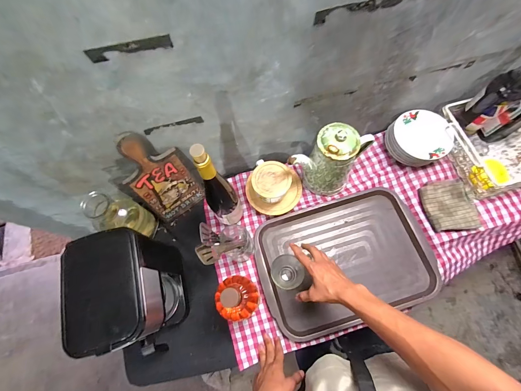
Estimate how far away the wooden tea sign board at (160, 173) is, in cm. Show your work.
Endpoints: (119, 136), (202, 199)
Actual size ≈ 25.9 cm
Apparent size = √((202 - 119)² + (199 - 136)²) = 104 px
Focal length ≈ 260 px
Depth = focal length · actual size / apparent size = 260 · 25.9 / 104 = 64.8 cm
